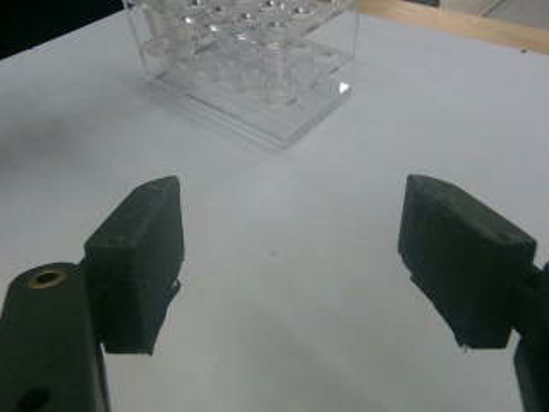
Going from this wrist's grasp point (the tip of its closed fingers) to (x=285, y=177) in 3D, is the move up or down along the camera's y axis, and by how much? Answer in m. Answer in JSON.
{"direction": "up", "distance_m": 0.024}

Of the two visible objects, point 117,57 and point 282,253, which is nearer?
point 282,253

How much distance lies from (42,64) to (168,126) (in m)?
0.188

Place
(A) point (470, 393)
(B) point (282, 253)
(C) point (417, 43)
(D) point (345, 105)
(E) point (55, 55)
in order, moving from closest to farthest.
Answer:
(A) point (470, 393), (B) point (282, 253), (D) point (345, 105), (C) point (417, 43), (E) point (55, 55)

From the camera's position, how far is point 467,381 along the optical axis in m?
0.148

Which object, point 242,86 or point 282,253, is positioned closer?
point 282,253

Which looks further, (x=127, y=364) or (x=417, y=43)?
(x=417, y=43)

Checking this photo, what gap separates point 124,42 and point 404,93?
28.4 centimetres

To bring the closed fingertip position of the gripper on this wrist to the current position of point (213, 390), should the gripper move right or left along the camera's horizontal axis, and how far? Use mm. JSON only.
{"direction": "left", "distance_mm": 31}

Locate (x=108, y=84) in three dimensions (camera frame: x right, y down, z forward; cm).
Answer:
(-14.5, -10.6, 32.1)

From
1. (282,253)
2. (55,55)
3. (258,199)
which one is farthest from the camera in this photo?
(55,55)

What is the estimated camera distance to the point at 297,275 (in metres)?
0.185

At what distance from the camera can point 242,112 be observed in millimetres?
272

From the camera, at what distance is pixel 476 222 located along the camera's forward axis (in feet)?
0.251

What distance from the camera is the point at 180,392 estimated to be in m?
0.151

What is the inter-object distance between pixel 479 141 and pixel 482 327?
7.87 inches

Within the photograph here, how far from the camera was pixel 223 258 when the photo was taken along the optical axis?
0.194 metres

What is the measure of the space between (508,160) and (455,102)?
0.065 meters

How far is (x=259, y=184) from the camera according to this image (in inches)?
9.03

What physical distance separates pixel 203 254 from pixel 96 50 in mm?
289

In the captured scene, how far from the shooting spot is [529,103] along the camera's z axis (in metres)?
0.265

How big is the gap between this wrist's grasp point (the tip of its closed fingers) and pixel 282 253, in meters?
0.083

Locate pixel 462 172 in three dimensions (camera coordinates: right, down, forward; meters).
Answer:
(0.112, -0.020, 0.225)

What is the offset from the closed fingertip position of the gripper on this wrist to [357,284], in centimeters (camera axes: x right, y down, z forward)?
(3.4, 3.1, 6.7)

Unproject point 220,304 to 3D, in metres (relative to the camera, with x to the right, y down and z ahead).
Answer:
(-0.026, 0.047, 0.177)

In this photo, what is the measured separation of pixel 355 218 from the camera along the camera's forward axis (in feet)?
0.676
